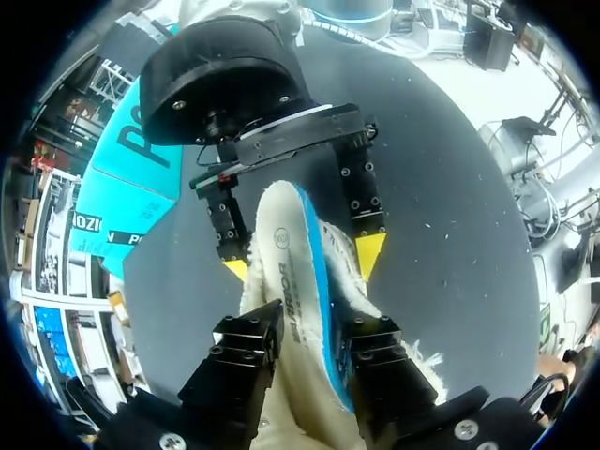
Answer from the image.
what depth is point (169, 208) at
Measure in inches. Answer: 10 in
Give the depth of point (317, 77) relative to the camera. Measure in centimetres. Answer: 21 cm
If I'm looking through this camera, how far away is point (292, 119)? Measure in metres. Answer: 0.10 m
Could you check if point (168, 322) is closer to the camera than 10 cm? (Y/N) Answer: N
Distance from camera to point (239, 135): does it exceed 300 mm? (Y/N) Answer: N
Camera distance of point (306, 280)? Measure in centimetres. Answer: 10 cm
